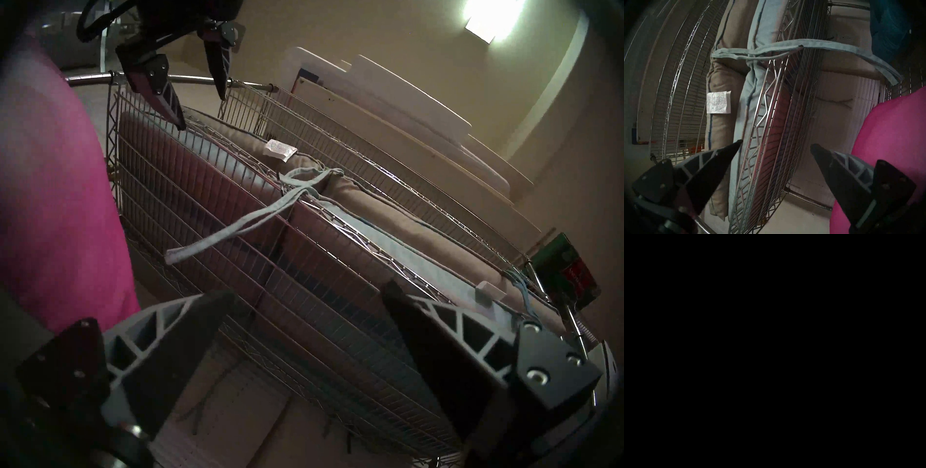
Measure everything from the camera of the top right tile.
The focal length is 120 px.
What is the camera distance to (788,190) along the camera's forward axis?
57.9 cm

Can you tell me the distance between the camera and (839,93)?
0.665 m

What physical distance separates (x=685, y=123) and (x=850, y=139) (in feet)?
3.185

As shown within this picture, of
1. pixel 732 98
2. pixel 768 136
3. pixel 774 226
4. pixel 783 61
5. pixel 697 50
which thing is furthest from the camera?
pixel 774 226

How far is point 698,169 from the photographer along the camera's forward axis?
69 mm

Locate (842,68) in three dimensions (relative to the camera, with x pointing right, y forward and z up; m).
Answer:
(0.403, 0.632, 0.282)

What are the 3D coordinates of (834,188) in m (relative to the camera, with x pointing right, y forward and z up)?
(0.040, 0.070, -0.049)

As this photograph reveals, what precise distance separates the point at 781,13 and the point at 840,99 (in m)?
0.602

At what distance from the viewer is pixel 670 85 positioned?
50.4cm

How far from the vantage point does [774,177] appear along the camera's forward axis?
1.230 ft

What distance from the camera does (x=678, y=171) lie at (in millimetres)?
57

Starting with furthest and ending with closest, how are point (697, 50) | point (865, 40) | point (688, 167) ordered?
1. point (865, 40)
2. point (697, 50)
3. point (688, 167)

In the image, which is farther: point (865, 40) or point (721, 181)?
point (865, 40)

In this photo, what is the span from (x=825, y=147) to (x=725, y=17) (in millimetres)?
784

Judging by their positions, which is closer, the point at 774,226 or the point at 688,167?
the point at 688,167

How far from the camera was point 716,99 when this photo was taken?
25.3 centimetres

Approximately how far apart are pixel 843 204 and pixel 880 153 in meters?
0.157

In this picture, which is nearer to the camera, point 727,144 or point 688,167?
point 688,167

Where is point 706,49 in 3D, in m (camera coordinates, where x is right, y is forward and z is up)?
(-0.343, 0.520, 0.339)

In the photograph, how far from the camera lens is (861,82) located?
2.029 ft

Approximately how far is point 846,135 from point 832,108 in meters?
0.179

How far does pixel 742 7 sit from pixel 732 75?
201mm

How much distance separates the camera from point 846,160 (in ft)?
0.244
